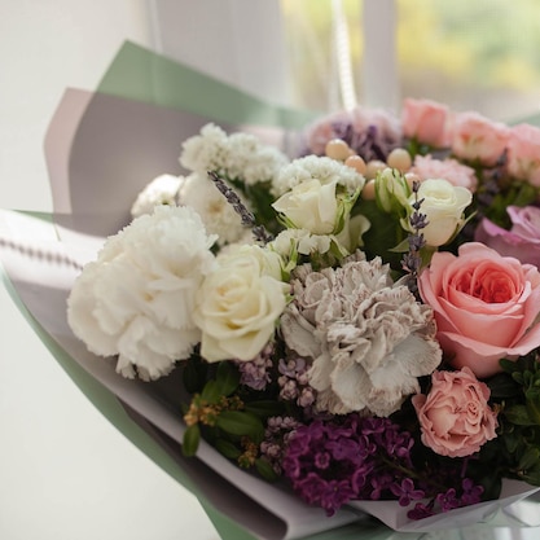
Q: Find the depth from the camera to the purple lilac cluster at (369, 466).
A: About 508 millimeters.
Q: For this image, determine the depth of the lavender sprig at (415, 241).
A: About 514 millimeters.
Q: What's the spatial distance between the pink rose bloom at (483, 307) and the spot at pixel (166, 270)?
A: About 157 millimeters.
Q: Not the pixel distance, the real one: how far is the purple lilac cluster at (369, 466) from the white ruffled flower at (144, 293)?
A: About 138 millimeters.
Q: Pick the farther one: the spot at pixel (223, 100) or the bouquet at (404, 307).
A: The spot at pixel (223, 100).
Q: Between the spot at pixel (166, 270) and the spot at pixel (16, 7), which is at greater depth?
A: The spot at pixel (16, 7).
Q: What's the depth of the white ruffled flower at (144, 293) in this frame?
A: About 476 millimeters.
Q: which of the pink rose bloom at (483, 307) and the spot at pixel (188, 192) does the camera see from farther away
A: The spot at pixel (188, 192).
